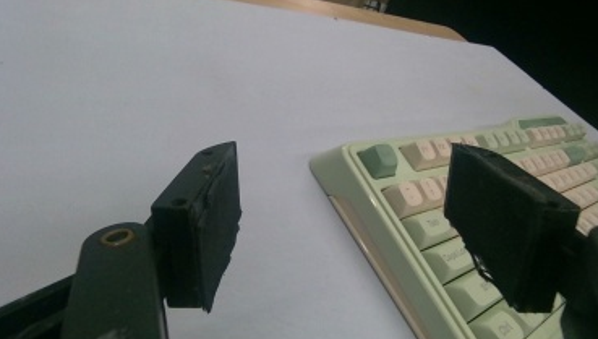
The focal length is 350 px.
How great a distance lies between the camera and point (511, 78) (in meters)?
0.556

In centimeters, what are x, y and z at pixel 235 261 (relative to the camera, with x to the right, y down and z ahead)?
(-2.9, 4.3, 16.4)

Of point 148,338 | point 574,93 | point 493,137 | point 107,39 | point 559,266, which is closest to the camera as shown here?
point 148,338

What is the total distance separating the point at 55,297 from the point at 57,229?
0.098 meters

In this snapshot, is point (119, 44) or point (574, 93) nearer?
point (119, 44)

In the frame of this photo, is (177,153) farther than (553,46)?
No

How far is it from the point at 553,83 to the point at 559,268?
3.607 feet

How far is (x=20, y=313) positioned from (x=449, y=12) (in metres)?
1.562

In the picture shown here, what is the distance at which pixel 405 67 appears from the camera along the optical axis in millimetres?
414

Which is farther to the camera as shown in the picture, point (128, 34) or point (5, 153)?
point (128, 34)

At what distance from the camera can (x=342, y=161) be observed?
20.4 cm

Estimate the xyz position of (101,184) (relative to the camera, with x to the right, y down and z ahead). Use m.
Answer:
(-0.091, 0.007, 0.164)

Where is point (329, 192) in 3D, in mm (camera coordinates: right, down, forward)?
(19, 14, 214)

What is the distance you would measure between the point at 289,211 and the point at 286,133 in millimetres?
67

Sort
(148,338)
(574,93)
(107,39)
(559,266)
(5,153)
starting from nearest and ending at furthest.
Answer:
1. (148,338)
2. (559,266)
3. (5,153)
4. (107,39)
5. (574,93)

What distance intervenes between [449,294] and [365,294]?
0.040 metres

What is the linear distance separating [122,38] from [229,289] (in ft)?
0.637

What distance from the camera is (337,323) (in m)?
0.162

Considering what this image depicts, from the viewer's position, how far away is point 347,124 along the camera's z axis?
0.282 meters

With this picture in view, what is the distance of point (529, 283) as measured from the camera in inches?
2.89

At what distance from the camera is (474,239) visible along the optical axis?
93 millimetres

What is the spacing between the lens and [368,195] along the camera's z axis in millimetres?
191

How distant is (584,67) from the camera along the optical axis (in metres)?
0.869
